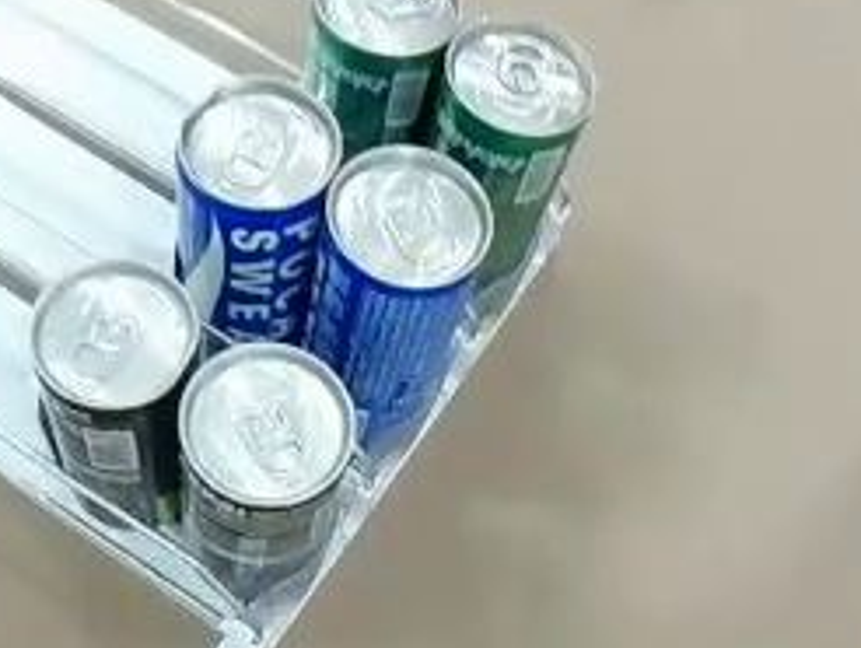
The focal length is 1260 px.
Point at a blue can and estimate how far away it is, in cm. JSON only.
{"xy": [407, 211], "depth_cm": 38.1}
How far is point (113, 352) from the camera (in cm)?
37.6
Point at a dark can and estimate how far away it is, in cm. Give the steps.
Position in the image: (113, 324)
Opposite edges: (43, 394), (180, 394)
Size in the image = 180 - 43 = 137 px
True size ≈ 4.1 cm
Depth = focal length * true size / size in the image = 1260 * 4.1 / 137 = 37.7 cm
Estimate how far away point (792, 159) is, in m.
0.580
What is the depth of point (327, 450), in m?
0.370
